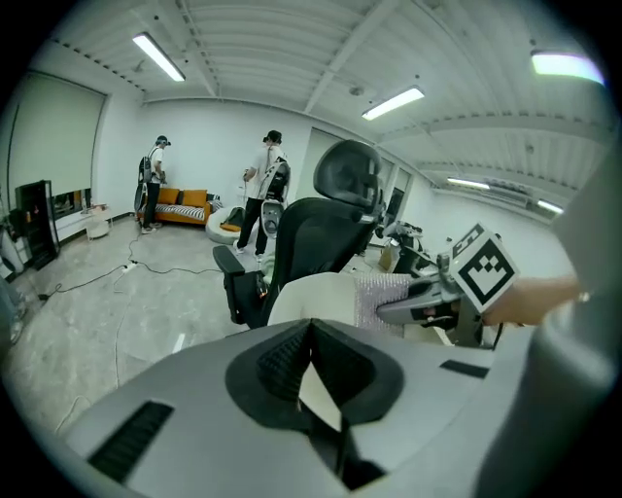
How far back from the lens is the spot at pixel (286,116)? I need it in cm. 253.6
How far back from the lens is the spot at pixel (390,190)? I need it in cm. 384.1
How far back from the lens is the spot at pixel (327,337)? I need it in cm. 8.3
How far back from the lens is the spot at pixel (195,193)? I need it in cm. 245.0
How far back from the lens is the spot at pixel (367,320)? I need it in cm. 21.4
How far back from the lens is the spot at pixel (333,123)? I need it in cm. 265.1
